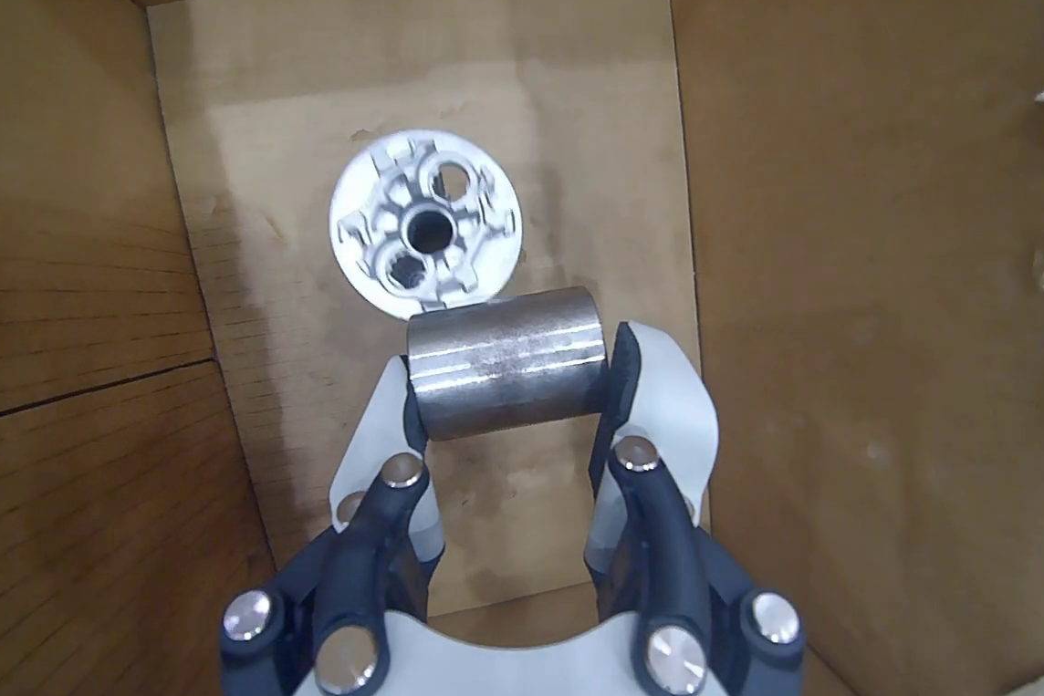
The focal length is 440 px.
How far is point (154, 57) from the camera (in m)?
0.158
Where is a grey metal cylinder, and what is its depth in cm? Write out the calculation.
Location: (522, 360)
Endpoints: (410, 380), (604, 346)
Span in the image = sqrt((604 - 410)^2 + (380 - 346)^2) = 197 px
Physical span ≈ 4.9 cm
Distance from the camera = focal length * physical span / span in the image = 440 * 4.9 / 197 = 10.9 cm
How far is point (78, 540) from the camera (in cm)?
10.3
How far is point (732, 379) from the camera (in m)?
0.191
